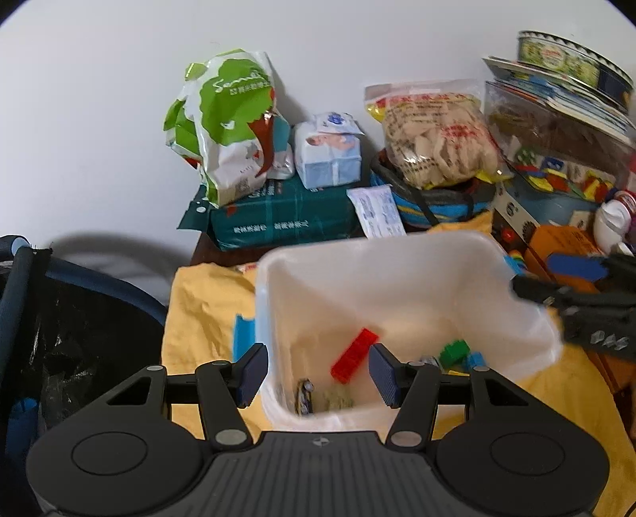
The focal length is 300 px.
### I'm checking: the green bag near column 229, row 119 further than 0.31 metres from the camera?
Yes.

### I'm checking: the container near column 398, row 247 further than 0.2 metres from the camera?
Yes.

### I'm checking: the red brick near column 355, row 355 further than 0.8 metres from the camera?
No.

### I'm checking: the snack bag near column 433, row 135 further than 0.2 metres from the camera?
Yes.

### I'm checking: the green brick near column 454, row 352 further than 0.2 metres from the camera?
Yes.

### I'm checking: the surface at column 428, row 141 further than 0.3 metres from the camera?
Yes.

